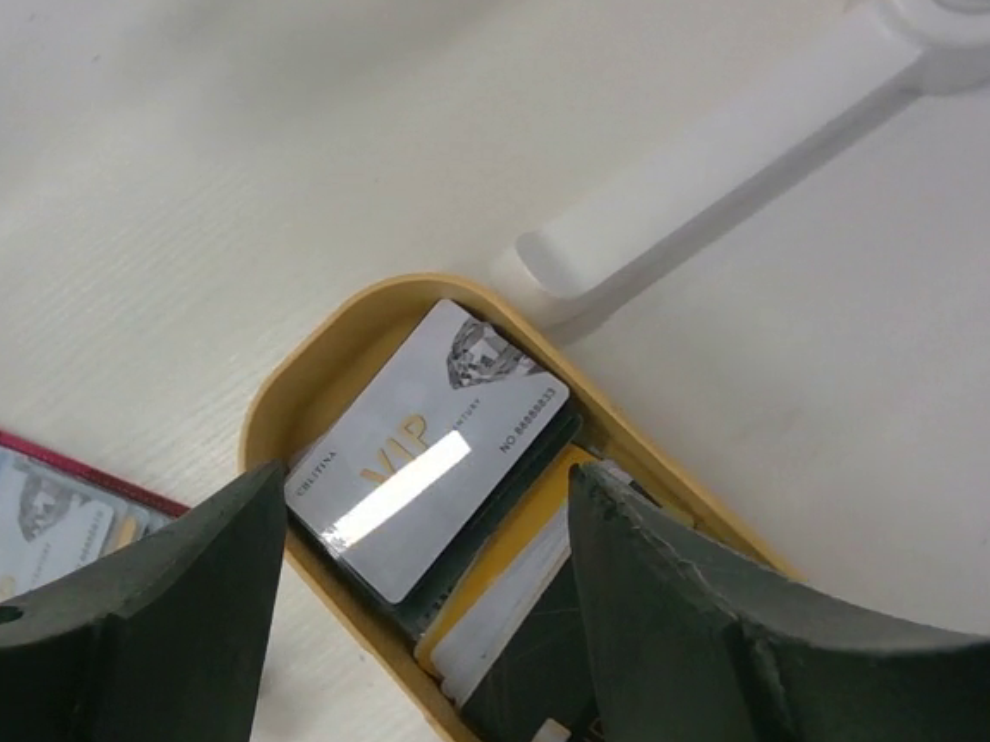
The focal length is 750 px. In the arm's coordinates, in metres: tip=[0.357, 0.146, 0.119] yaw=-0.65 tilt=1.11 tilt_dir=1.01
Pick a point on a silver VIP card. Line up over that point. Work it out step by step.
Silver VIP card: pixel (391, 479)
Going straight down, the gripper lands at: (469, 502)
Gap right in the image ≈ -0.025 m
Gap up in the image ≈ 0.008 m
Image right, in the arm's axes = (cos(yaw), sin(yaw)) = (cos(-0.65), sin(-0.65)) = (0.796, -0.605)
Image up, in the arm's axes = (-sin(yaw), cos(yaw)) = (0.605, 0.796)
Move = gap right × image right + gap up × image up = -0.025 × (0.796, -0.605) + 0.008 × (0.605, 0.796) = (-0.015, 0.021) m
Goal = tip + move = (0.357, 0.146) + (-0.015, 0.021) = (0.342, 0.167) m
Length of the move = √((-0.015)² + 0.021²) = 0.026 m
Already lined up (within 0.02 m)? 0.026 ≥ 0.02, so no
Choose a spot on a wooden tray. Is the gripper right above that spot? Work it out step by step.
Wooden tray: pixel (310, 388)
Going straight down, the gripper lands at: (469, 502)
Gap right in the image ≈ -0.055 m
Gap up in the image ≈ 0.039 m
Image right, in the arm's axes = (cos(yaw), sin(yaw)) = (cos(-0.65), sin(-0.65)) = (0.796, -0.605)
Image up, in the arm's axes = (-sin(yaw), cos(yaw)) = (0.605, 0.796)
Move = gap right × image right + gap up × image up = -0.055 × (0.796, -0.605) + 0.039 × (0.605, 0.796) = (-0.020, 0.064) m
Goal = tip + move = (0.357, 0.146) + (-0.020, 0.064) = (0.337, 0.210) m
Length of the move = √((-0.020)² + 0.064²) = 0.067 m
Lined up (within 0.02 m)? 0.067 ≥ 0.02, so no
